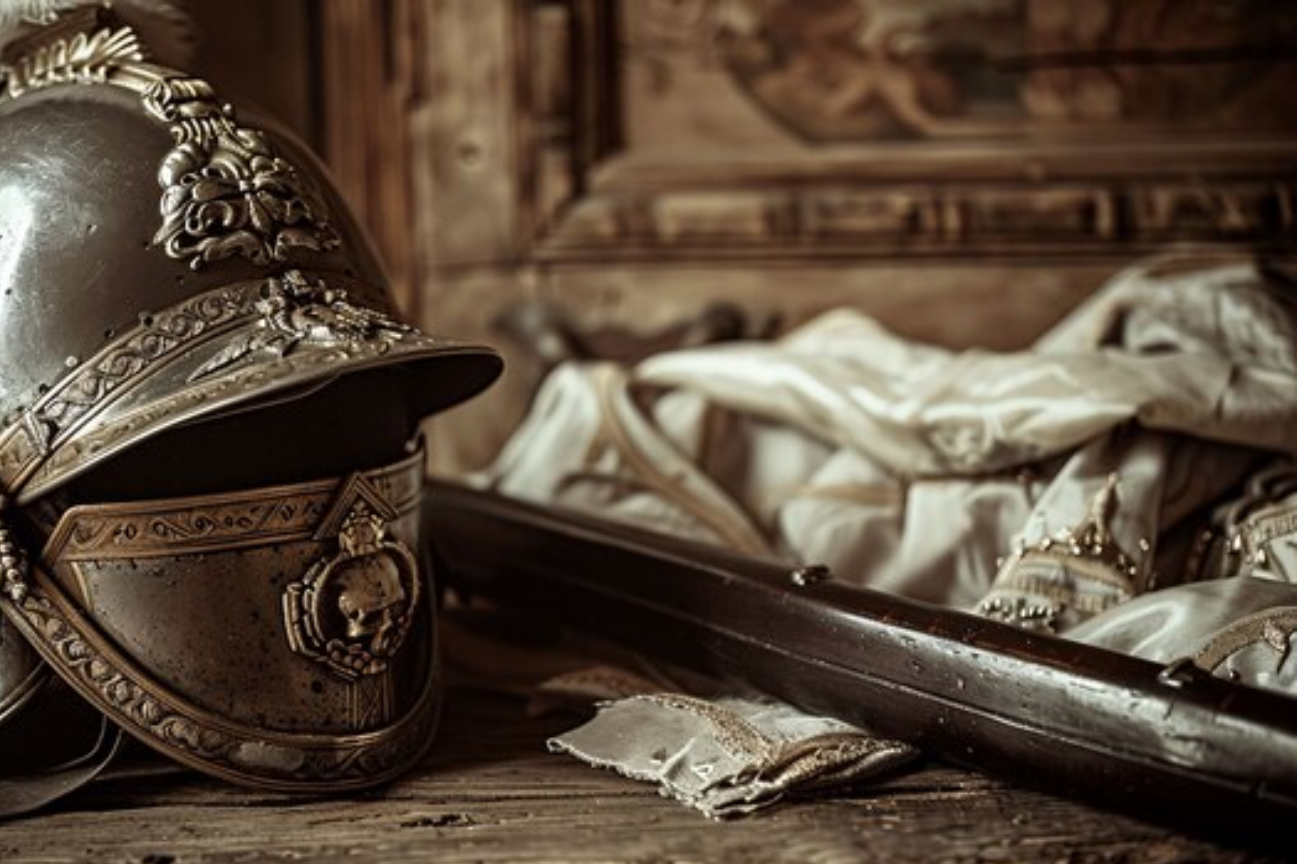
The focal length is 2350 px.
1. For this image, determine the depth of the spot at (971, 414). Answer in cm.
about 113.4 cm
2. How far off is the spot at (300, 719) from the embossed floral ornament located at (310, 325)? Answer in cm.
about 15.8 cm
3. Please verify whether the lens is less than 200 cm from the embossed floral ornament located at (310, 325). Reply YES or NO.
YES
